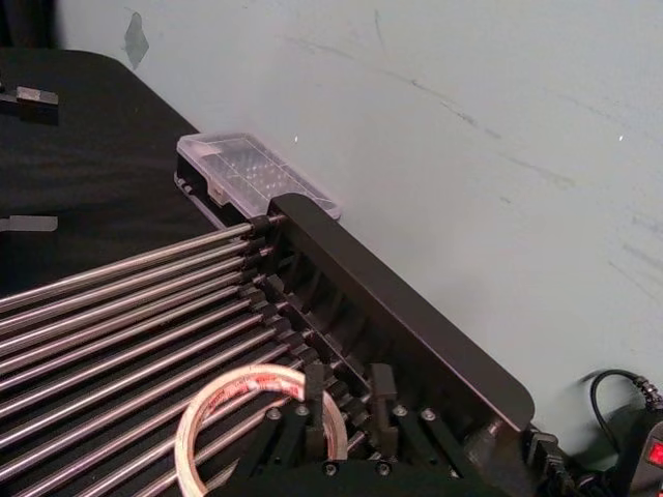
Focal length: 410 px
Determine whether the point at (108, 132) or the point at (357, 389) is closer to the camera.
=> the point at (357, 389)
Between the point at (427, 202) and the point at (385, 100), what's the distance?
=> ~89 millimeters
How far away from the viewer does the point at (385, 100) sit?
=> ~331 millimeters
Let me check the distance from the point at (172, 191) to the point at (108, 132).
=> ~133 millimeters
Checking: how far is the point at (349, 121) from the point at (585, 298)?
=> ~233 millimeters
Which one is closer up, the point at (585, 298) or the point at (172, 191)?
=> the point at (585, 298)
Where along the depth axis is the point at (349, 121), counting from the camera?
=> ~363 millimeters
